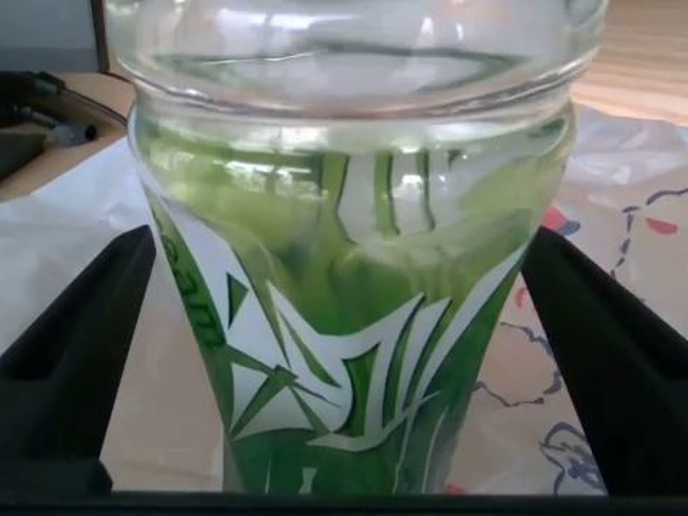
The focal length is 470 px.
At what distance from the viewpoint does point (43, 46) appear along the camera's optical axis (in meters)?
0.313

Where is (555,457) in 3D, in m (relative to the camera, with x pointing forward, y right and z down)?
(0.187, 0.081, 0.077)

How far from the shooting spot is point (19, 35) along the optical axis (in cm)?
31.0

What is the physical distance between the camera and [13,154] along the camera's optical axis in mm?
420

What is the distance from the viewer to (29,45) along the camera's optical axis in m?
0.313

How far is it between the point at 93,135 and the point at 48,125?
2.30 inches

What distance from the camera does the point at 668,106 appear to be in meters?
0.341

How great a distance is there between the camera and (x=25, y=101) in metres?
0.493

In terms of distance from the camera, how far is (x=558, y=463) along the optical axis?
0.185 m

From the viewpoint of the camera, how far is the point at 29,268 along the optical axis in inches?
11.83

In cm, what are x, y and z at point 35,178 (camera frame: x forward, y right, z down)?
(40.9, -28.6, -7.4)

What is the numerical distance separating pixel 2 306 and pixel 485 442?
282 millimetres

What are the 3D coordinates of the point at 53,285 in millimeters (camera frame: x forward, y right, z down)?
(285, -186, 18)

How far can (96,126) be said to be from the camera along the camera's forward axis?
1.599ft

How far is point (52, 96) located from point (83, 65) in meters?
0.226
